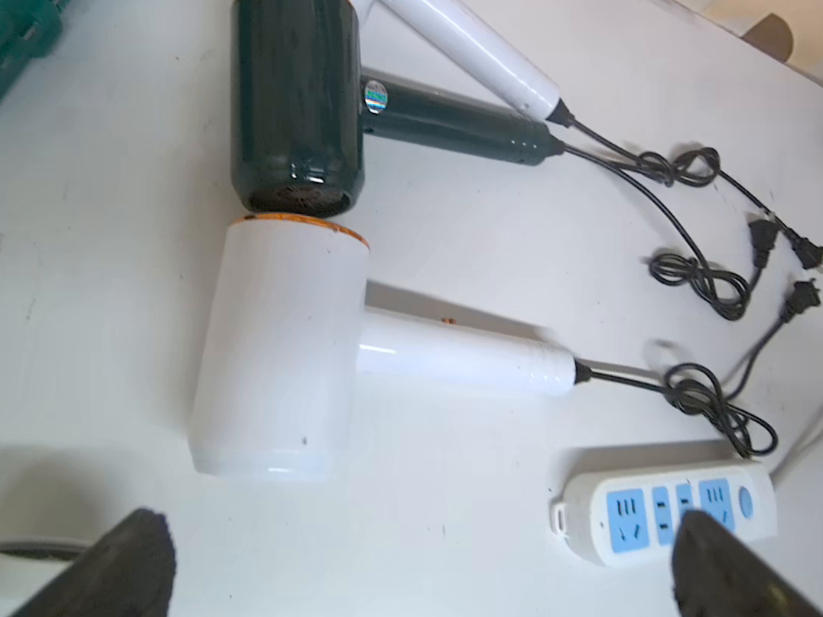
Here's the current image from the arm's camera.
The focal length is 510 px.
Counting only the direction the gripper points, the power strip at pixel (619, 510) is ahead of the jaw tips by 163mm.
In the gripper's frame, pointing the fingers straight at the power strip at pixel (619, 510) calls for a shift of 130mm right and 208mm down.
